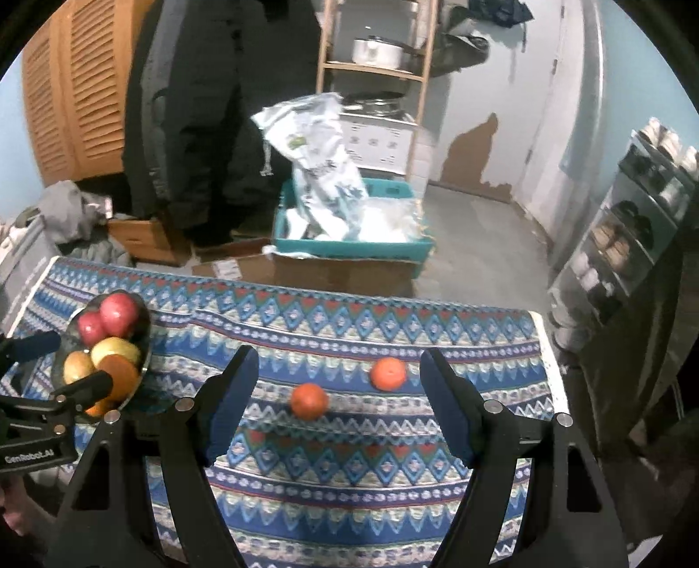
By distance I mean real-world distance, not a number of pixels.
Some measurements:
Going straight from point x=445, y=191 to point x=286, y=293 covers 153.3 centimeters.
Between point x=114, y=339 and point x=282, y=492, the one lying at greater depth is point x=114, y=339.
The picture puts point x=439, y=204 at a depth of 149.3 centimeters.
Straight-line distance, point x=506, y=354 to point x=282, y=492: 39.2 centimeters.
